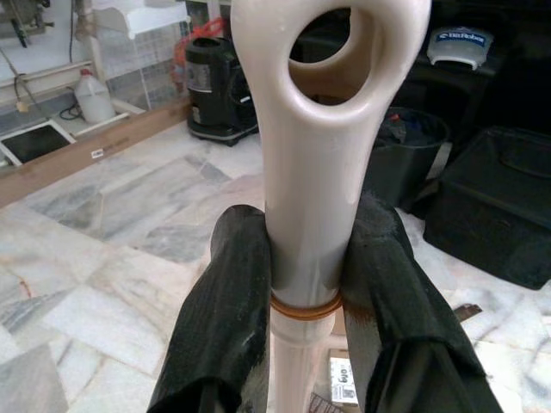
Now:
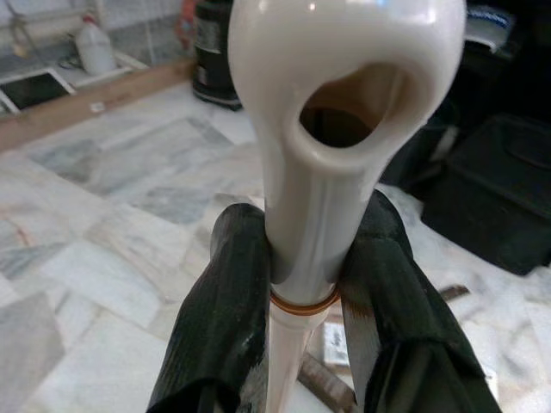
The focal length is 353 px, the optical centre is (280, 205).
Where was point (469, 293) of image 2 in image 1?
[481, 312]
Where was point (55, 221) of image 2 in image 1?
[57, 269]
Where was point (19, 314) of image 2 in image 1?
[21, 369]
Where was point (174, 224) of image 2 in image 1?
[175, 263]
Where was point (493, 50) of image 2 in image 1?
[474, 67]
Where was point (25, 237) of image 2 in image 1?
[27, 287]
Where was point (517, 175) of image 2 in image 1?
[515, 186]
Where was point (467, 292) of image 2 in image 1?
[479, 310]
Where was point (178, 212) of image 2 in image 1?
[179, 250]
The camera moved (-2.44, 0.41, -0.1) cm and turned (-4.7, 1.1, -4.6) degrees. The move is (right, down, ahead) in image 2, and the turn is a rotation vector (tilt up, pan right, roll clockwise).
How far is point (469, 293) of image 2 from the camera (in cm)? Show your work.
Match in image 1: (481, 312)
Lens distortion: small
Corrected for the turn = (481, 312) rotated by (4.7, -1.1, 4.6) degrees = (460, 295)
Shift in x = 460 − 469 = -9 px, too small to triangulate
Estimated depth ≈ 95.7 cm
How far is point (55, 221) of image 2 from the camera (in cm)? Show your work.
Match in image 1: (57, 269)
Lens distortion: small
Corrected for the turn = (57, 269) rotated by (4.7, -1.1, 4.6) degrees = (46, 222)
Shift in x = 46 − 55 = -9 px, too small to triangulate
Estimated depth ≈ 103.2 cm
